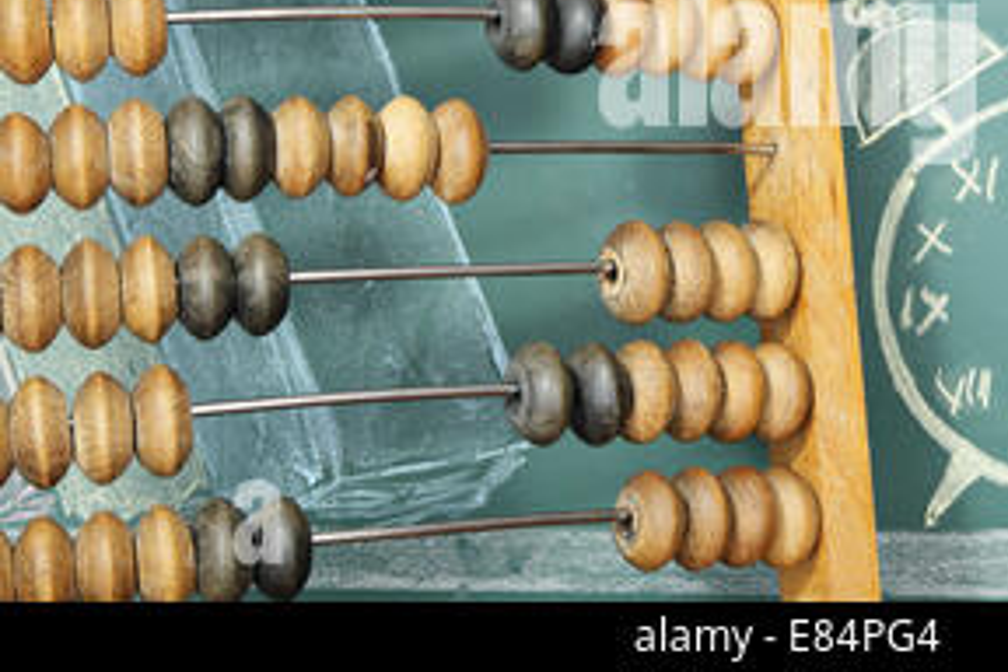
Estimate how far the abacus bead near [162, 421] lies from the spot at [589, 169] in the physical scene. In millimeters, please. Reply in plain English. As the crow flies, the spot at [589, 169] to the abacus bead near [162, 421] is 141mm.
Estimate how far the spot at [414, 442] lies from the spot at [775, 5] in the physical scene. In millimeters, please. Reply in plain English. As the crow flies, the spot at [775, 5] to the spot at [414, 442] is 144mm.
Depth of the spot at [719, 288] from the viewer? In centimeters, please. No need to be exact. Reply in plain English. The spot at [719, 288] is at a depth of 69cm.
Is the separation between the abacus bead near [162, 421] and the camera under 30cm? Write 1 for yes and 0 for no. 0
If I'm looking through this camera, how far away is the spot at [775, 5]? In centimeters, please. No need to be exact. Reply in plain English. In this image, the depth of the spot at [775, 5] is roughly 71cm.
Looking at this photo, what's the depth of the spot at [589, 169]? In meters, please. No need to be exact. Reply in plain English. Measured from the camera, the spot at [589, 169] is 0.74m away.
